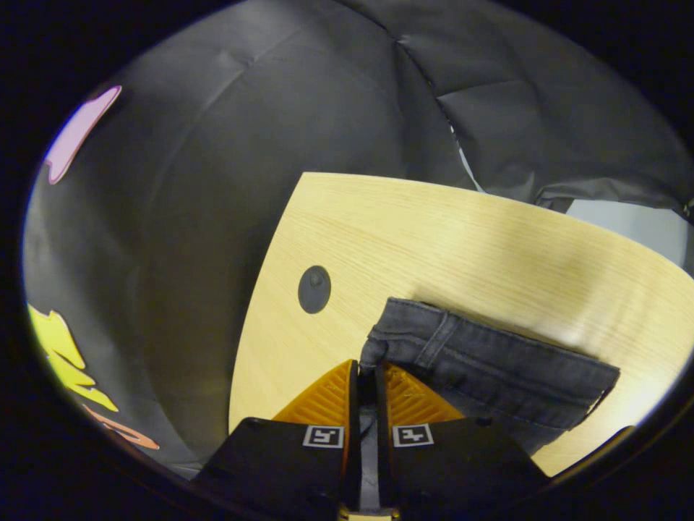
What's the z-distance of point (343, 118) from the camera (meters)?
0.328 m.

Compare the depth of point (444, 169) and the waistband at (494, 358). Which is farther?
Point (444, 169).

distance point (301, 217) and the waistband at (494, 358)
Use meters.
0.300 m.

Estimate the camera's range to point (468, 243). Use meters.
0.149 m.

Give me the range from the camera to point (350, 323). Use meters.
0.211 m.

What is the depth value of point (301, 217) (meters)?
0.324 m.

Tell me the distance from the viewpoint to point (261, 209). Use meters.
0.354 m.

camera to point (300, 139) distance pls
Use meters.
0.327 m.

